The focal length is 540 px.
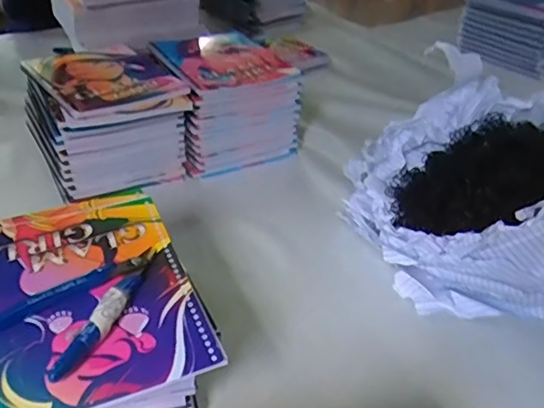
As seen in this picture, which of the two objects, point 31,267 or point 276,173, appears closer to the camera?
point 31,267

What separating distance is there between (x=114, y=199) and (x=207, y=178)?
0.787 ft

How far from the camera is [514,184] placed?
553 mm

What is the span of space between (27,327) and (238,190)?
38.8 cm

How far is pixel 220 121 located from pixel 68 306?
0.376 meters

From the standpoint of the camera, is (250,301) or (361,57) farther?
(361,57)

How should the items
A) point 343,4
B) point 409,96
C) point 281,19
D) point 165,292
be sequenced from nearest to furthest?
point 165,292
point 409,96
point 281,19
point 343,4

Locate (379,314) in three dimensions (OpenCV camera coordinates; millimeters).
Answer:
(103, 105, 518)

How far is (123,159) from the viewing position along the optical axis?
679mm

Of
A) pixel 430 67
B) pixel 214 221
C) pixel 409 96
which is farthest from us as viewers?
pixel 430 67

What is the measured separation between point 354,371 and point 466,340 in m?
0.115

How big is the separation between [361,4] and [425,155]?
1.083 metres

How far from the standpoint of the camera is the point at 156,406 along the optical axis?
15.64 inches

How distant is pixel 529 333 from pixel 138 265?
0.367 m

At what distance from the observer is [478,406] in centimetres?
45.2

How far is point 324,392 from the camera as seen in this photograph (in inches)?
17.89

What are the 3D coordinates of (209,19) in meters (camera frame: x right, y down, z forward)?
(-0.145, -0.431, 1.265)

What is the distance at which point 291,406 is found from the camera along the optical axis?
44.4 cm

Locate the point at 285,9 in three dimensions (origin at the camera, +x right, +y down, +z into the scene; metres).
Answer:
(0.030, -0.443, 1.230)

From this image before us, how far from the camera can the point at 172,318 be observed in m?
0.370

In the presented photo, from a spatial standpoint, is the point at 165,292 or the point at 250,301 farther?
the point at 250,301

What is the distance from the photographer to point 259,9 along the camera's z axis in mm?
1209

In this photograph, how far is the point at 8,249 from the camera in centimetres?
42.2
